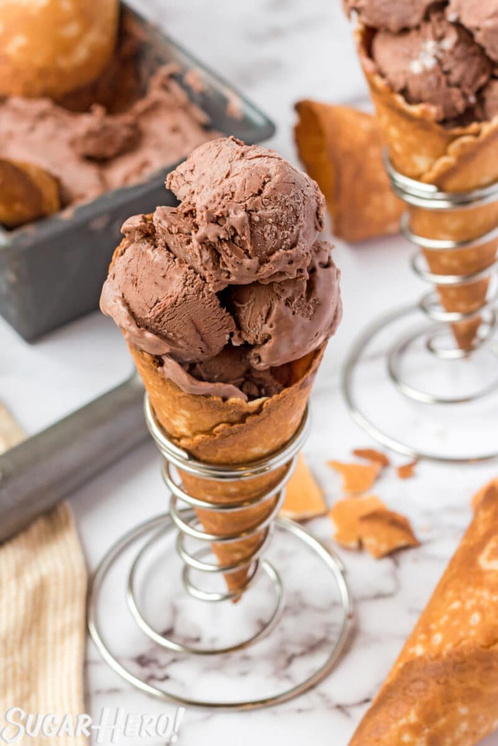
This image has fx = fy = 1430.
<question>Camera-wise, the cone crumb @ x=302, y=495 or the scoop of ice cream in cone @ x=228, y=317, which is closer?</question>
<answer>The scoop of ice cream in cone.</answer>
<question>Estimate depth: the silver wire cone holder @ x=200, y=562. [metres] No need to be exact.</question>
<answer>~0.53 m.</answer>
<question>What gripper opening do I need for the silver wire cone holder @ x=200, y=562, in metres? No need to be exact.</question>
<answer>~0.09 m.</answer>
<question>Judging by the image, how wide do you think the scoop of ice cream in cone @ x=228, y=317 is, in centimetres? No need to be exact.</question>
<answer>~7 cm.</answer>
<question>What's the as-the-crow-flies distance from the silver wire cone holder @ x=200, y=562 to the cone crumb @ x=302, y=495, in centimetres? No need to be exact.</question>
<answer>~8 cm.</answer>
